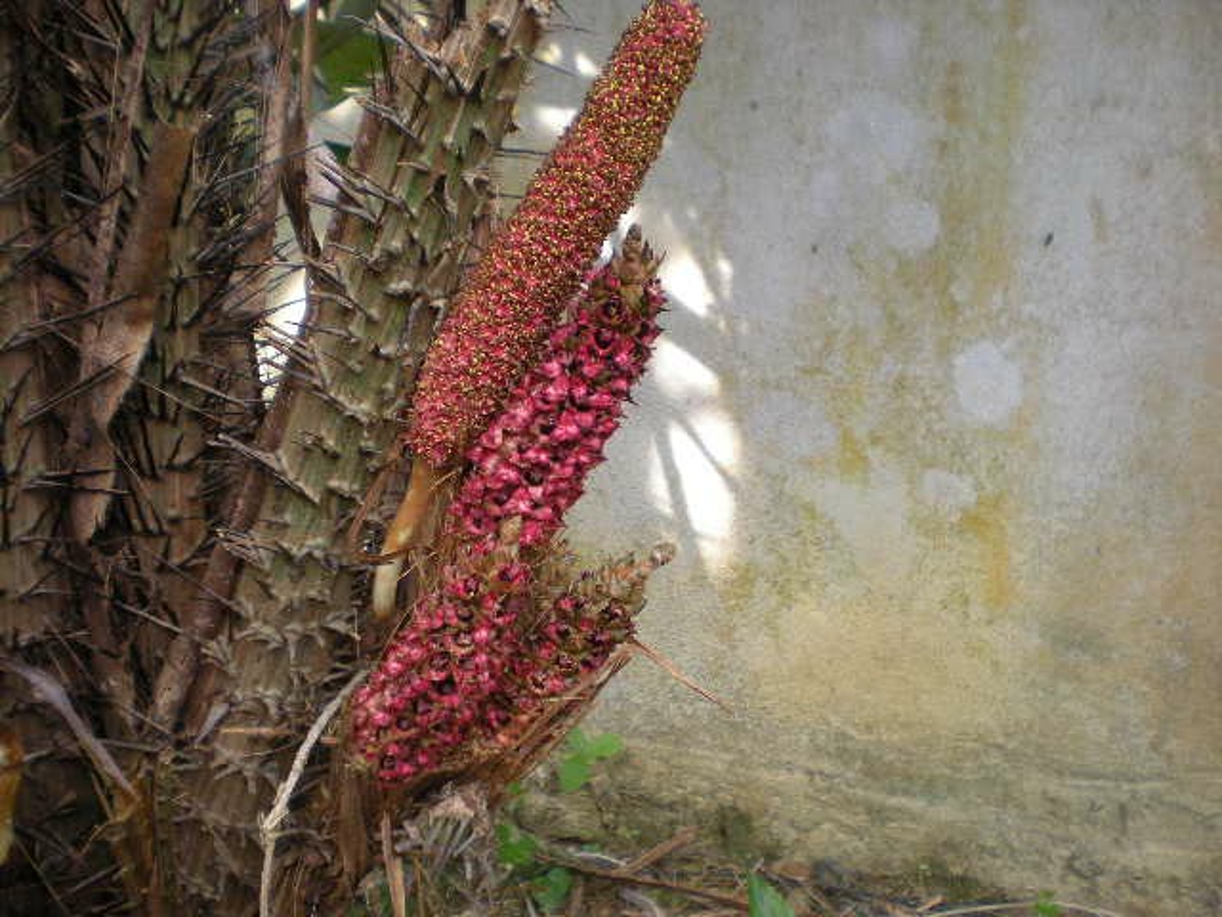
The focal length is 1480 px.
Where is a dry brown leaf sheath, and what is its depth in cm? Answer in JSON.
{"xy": [125, 325], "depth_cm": 95.6}
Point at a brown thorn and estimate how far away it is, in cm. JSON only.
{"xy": [674, 673], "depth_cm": 107.3}
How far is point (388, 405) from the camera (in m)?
1.011
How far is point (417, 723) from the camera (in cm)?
101.3
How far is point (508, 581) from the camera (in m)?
0.971
